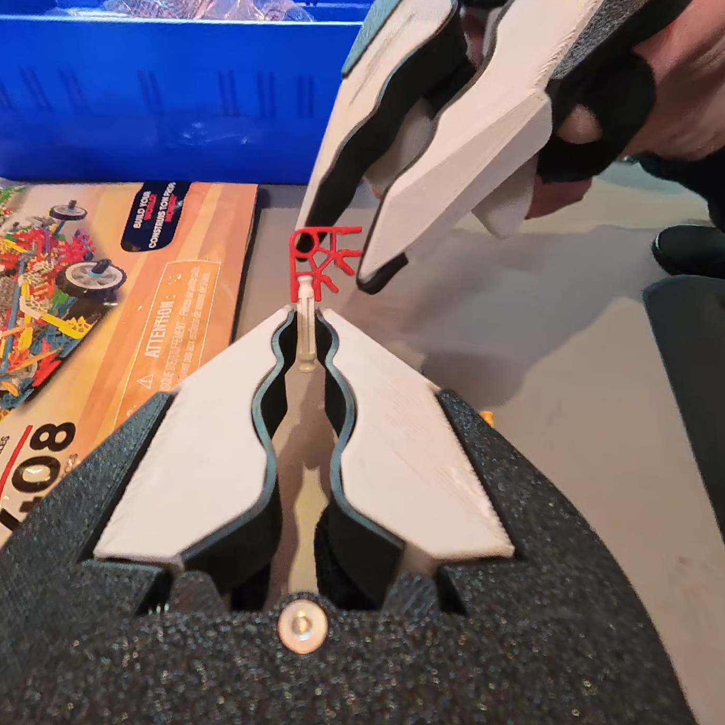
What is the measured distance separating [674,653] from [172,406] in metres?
0.200

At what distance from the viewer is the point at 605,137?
0.138 m

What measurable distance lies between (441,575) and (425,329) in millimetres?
188

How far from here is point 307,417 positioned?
0.671 feet

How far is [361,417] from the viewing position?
0.089 m

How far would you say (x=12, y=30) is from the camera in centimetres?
19.9

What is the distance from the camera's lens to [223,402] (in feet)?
0.293

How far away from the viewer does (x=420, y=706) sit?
0.152ft

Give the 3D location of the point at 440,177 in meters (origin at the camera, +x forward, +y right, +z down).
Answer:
(0.116, 0.020, -0.050)

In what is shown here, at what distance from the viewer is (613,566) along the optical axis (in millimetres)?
67

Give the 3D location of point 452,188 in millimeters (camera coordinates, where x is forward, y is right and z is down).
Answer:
(117, 23, -47)

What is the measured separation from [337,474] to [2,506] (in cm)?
16.7

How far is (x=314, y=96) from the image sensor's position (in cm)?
24.8

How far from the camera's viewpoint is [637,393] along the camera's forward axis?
236mm

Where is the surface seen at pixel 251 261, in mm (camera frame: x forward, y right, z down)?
(258, -72, -64)
